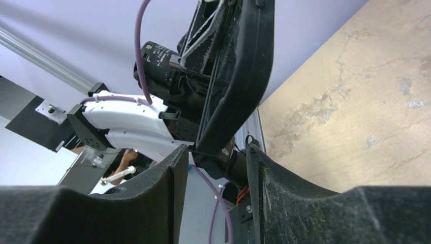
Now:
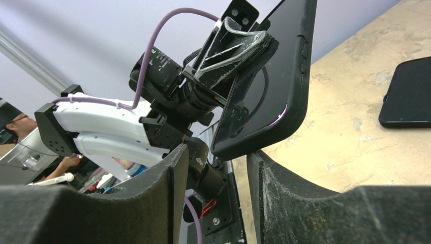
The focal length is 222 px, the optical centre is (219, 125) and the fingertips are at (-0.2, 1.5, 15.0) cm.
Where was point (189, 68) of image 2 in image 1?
[175, 58]
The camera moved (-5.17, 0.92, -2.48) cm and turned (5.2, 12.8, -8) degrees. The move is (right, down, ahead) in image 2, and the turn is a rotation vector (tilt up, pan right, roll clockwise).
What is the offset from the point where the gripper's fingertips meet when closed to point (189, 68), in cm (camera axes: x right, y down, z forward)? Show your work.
Same point in image 1: (175, 58)
Lens distortion: small
With the camera's turn undone = (175, 58) rotated by (-5.2, -12.8, 8) degrees = (131, 67)
Parallax in x = 131 - 189 = -58 px
Pixels from centre = 131 - 219 = -88 px
Depth = (focal length * move right - pixels from centre * move ahead) / parallax = (222 * (-5.17) - (-88) * (-2.48)) / (-58) = (-1147.74 - 218.24) / (-58) = -1365.98 / (-58) = 23.6 cm
Right of the camera = (x - centre x) * depth / focal length = (189 - 219) * 23.6 / 222 = -3.2 cm
Down from the camera = (y - centre y) * depth / focal length = (68 - 125) * 23.6 / 222 = -6.1 cm
Offset = (right, down, depth) - fingertips = (-3.2, -6.1, 23.6) - (-0.2, 1.5, 15.0) = (-3.0, -7.6, 8.6) cm
Would closing now pinch that exact spot? no
